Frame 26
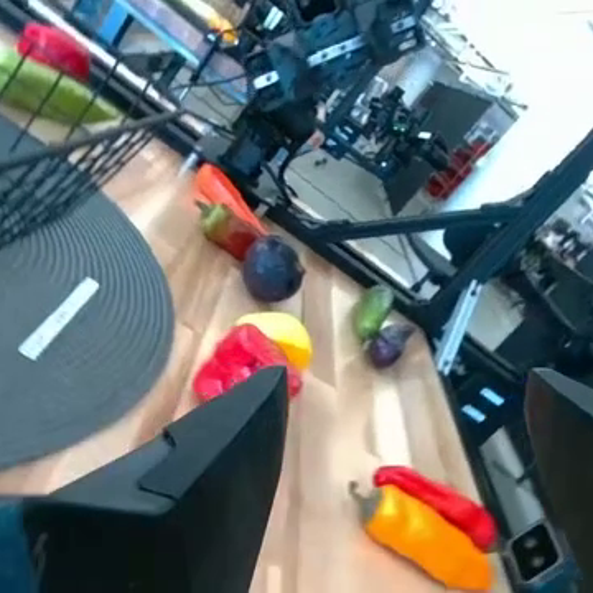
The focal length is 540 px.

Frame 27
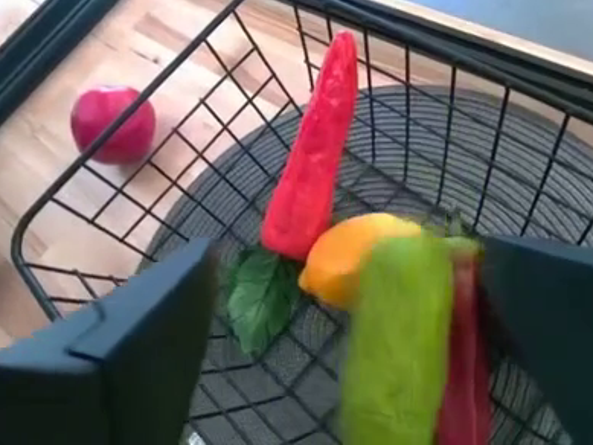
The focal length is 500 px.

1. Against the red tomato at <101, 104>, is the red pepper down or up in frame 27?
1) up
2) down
2
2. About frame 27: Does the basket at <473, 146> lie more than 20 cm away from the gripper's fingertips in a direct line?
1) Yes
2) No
1
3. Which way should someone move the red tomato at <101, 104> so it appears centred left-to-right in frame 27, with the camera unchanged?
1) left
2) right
2
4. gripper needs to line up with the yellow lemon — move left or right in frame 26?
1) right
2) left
2
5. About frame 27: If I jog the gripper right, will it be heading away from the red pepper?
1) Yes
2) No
1
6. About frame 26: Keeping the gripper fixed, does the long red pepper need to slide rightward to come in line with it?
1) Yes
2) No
2
